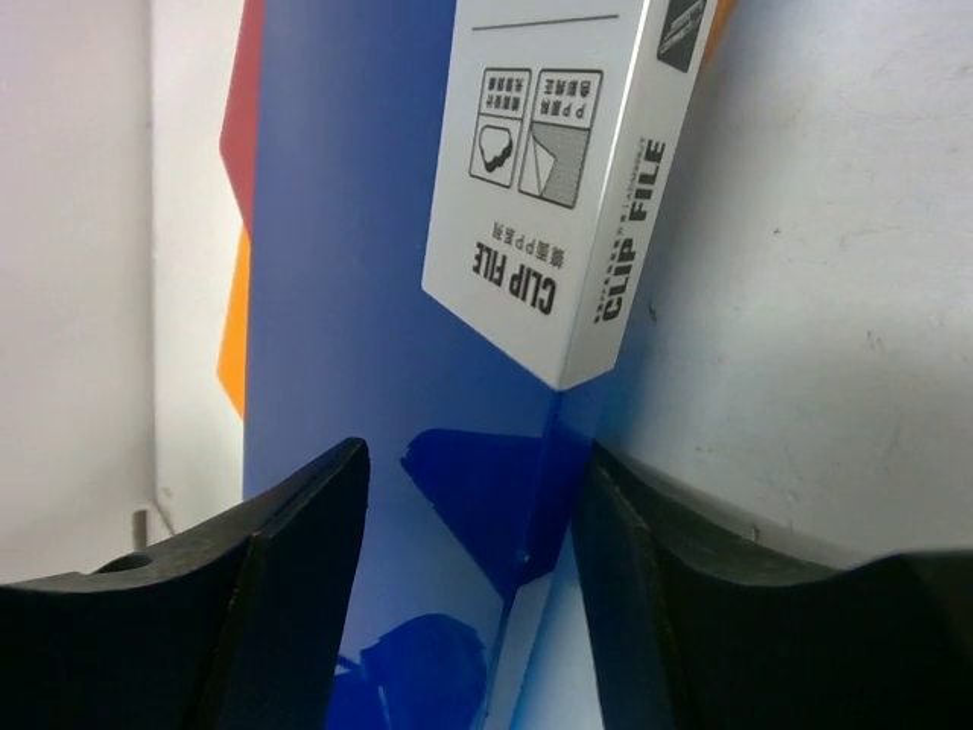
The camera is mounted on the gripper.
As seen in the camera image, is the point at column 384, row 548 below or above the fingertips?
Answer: Below
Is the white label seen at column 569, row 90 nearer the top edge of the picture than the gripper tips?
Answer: Yes
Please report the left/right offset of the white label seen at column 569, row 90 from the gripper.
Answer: Right 0.016 m
